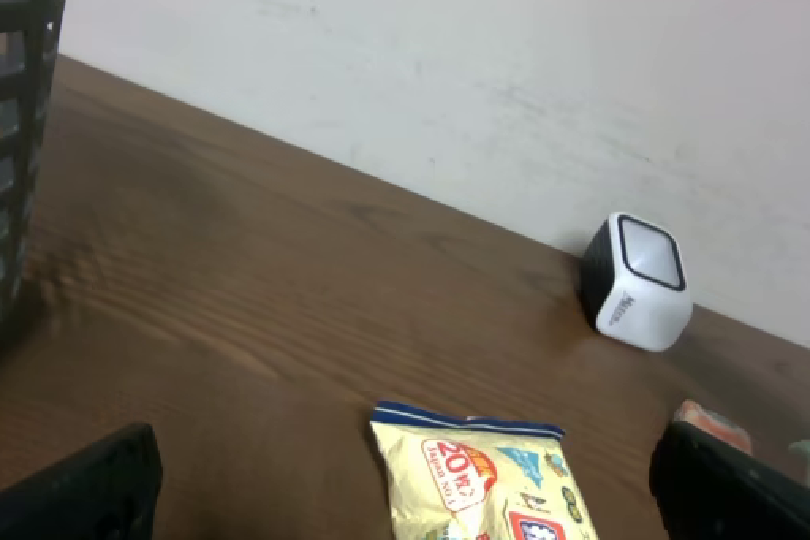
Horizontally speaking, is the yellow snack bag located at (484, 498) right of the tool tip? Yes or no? Yes.
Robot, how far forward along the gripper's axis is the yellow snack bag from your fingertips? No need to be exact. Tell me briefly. 11 centimetres in the pointing direction.
